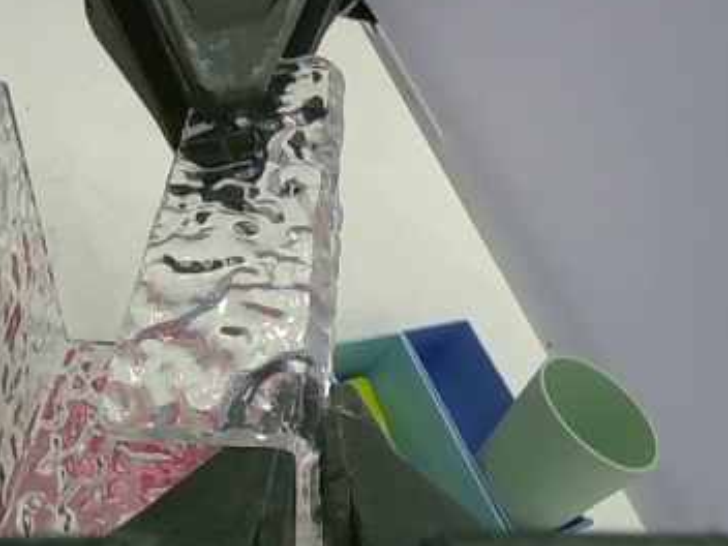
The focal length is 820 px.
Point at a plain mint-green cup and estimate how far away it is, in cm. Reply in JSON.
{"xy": [573, 441], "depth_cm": 45.6}
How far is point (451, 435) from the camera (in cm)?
52.0
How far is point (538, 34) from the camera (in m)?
0.798
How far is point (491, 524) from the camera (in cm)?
50.0
